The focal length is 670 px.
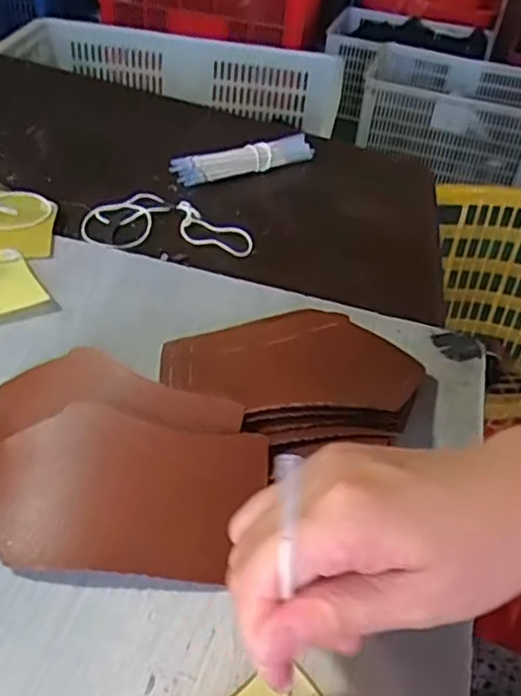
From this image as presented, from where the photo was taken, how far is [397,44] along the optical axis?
255.2cm

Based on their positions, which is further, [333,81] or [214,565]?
[333,81]

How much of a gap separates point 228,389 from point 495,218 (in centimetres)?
87.5

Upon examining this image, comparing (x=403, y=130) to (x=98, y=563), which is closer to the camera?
(x=98, y=563)

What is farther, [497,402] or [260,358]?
[497,402]

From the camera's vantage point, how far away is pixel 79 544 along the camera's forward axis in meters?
0.297

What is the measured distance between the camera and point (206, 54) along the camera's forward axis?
137.1 cm

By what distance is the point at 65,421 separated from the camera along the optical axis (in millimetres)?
329

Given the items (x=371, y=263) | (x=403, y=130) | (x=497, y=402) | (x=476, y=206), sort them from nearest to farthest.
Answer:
(x=371, y=263) → (x=497, y=402) → (x=476, y=206) → (x=403, y=130)

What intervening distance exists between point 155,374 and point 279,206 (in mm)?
244

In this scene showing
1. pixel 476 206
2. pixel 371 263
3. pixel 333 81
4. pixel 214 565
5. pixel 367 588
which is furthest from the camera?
pixel 333 81

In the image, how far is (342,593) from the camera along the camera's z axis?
224 mm

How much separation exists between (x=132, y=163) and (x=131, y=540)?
431 mm

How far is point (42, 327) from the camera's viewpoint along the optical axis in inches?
16.81

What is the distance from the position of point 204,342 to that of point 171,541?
13.3cm

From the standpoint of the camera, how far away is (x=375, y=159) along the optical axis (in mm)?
634

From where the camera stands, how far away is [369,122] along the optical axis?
8.117ft

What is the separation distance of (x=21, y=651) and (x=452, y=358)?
301 millimetres

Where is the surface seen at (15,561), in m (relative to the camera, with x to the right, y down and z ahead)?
(-0.108, 0.094, 0.294)

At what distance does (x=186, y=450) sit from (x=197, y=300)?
0.160 m

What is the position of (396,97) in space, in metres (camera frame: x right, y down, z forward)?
(0.459, -0.843, 2.303)

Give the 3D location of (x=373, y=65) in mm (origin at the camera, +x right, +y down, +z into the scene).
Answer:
(454, -1128, 2737)

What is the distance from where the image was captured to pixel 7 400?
1.194ft
